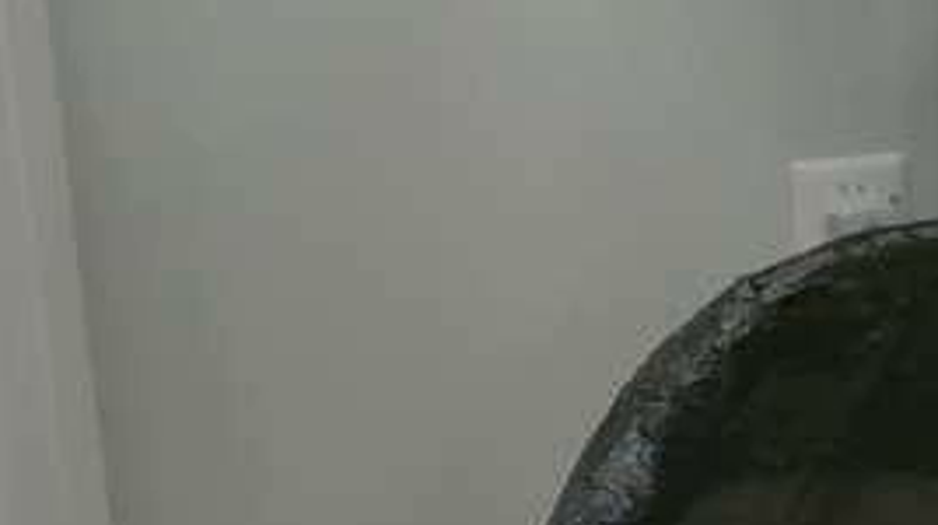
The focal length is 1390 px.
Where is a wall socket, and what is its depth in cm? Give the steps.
Position in the image: (841, 194)
Endpoints: (792, 206), (907, 196)
Apparent span = sqrt((907 - 792)^2 + (206 - 196)^2) = 115 px
Actual span ≈ 8.3 cm
Distance = focal length * actual span / apparent span = 1390 * 8.3 / 115 = 100.3 cm
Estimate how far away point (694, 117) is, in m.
0.952
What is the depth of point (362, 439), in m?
0.959
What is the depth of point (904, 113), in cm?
97.4
